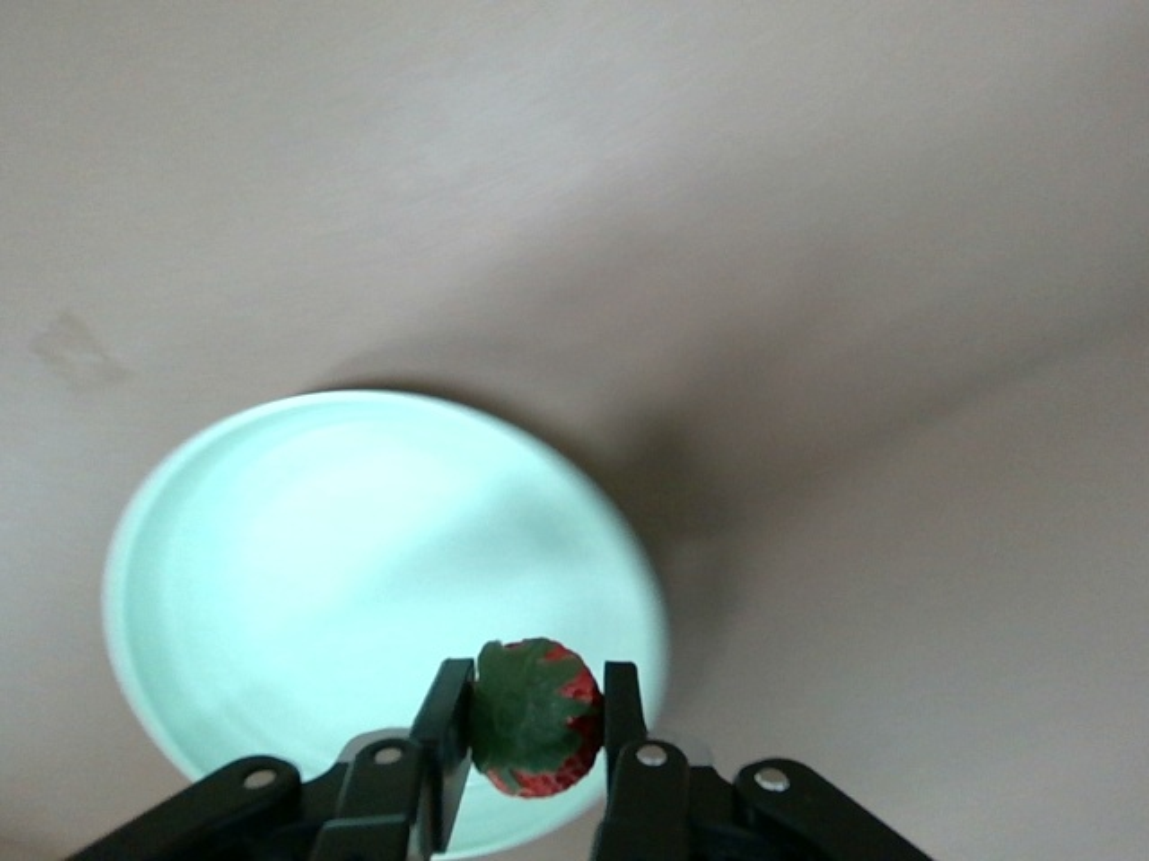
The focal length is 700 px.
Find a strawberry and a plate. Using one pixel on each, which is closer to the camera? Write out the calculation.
Strawberry: at (534, 720), depth ≈ 14.0 cm
Plate: at (307, 558), depth ≈ 26.1 cm
Comparison: 14.0 < 26.1
Answer: strawberry
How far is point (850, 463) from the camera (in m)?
0.252
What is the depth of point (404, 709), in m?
0.280
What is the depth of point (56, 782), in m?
0.304
